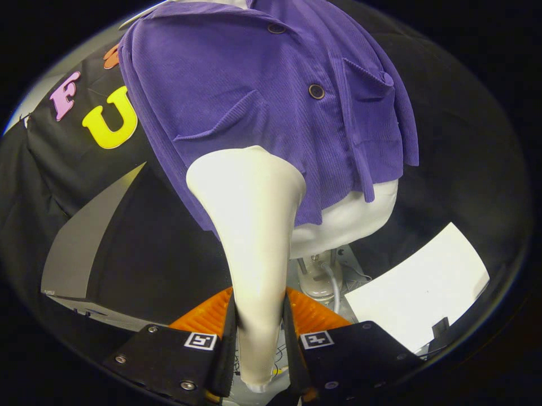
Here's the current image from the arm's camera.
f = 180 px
Prompt: From where this photo was taken, how far away is the surface at 342,136?
A: 112 mm
B: 55 mm
C: 228 mm
Response: C: 228 mm

Prompt: Please determine how far apart the surface at 342,136 and the surface at 294,160 are.
A: 80 mm
B: 37 mm
C: 175 mm
Response: A: 80 mm

Prompt: How far from the camera would you say the surface at 153,188 is?
A: 158 mm
B: 316 mm
Response: B: 316 mm

Prompt: Find the distance between the surface at 294,160 and the camera.
A: 404 mm
B: 236 mm
Response: B: 236 mm

Prompt: Estimate how far from the lens the surface at 387,153 is.
A: 492 mm
B: 261 mm
Response: B: 261 mm

